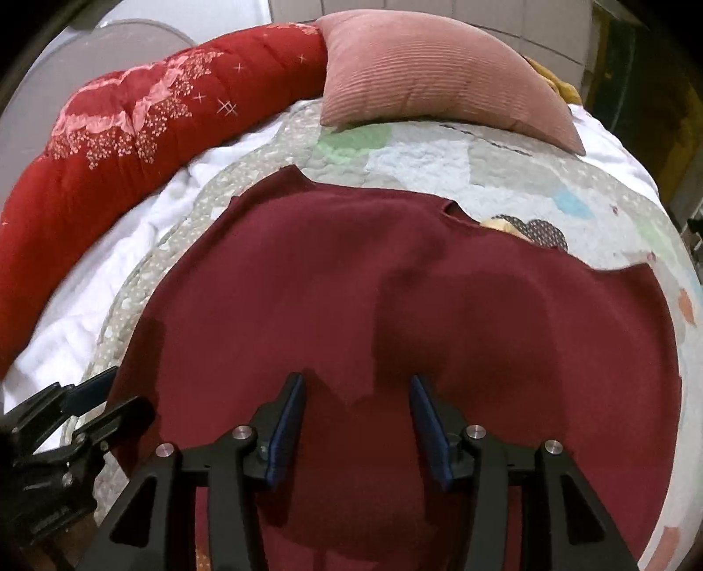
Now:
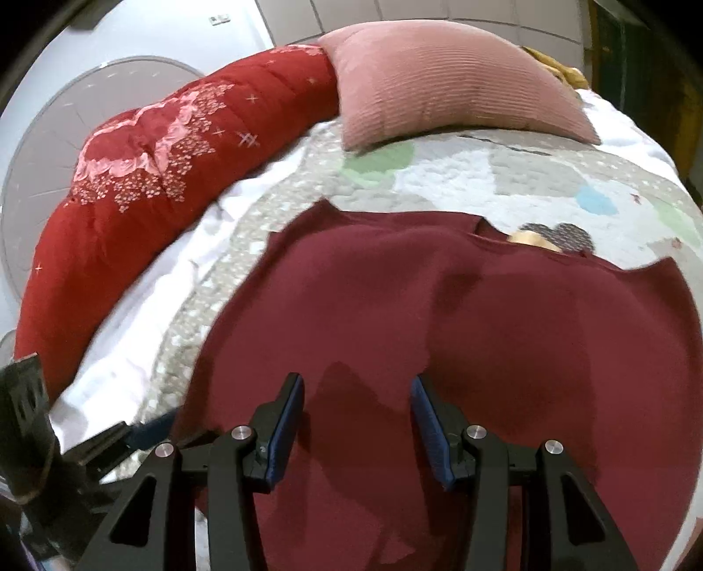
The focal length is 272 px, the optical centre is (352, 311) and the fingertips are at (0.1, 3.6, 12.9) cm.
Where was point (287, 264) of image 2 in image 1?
[244, 228]
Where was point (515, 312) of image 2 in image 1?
[481, 296]
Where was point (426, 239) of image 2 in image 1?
[391, 211]
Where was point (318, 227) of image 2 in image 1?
[282, 193]
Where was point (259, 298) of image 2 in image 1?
[211, 260]
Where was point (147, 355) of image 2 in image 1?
[97, 319]
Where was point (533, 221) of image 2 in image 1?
[506, 213]
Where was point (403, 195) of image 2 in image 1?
[375, 174]
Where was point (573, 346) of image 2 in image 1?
[543, 338]
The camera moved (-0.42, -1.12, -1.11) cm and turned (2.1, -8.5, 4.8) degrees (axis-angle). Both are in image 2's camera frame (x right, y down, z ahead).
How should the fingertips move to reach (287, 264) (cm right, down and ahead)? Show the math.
Match in image 1: (244, 228)
Lens distortion: too large to triangulate
Depth by eye: about 18.0 cm
Right of the camera: about -4.5 cm
Down from the camera: about -3.2 cm
From the fingertips = (right, down, depth) - fingertips = (-4.5, -3.2, 18.0) - (0.1, 3.6, 12.9) = (-4.6, -6.8, 5.1) cm
Is that point where the fingertips would close? no
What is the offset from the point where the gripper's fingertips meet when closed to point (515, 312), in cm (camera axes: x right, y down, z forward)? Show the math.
Match in image 1: (481, 296)
Lens distortion: too large to triangulate
Depth by eye: about 12.9 cm
Right of the camera: about 8.8 cm
Down from the camera: about 0.1 cm
From the fingertips = (right, down, depth) - fingertips = (8.8, 0.1, 12.9) - (0.1, 3.6, 12.9) = (8.7, -3.5, 0.0) cm
Is that point where the fingertips would close? no
